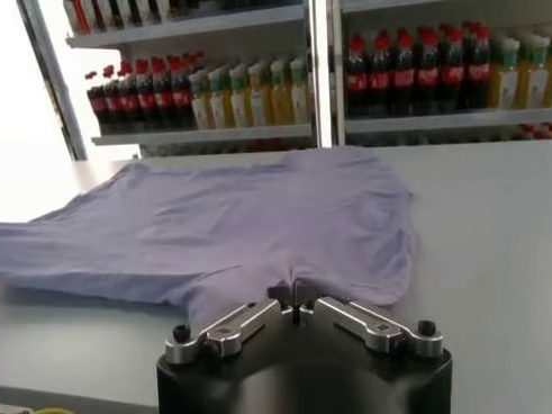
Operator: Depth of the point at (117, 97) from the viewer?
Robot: about 1372 mm
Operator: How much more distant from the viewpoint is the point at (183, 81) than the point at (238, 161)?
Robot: about 544 mm
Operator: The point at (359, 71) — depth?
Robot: about 1134 mm
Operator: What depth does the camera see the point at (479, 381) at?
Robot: about 256 mm
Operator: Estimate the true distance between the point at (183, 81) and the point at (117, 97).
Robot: about 277 mm
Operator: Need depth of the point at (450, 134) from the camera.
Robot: about 1344 mm
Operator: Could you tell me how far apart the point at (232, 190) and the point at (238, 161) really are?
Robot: about 173 mm
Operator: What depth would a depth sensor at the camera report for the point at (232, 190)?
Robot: about 593 mm
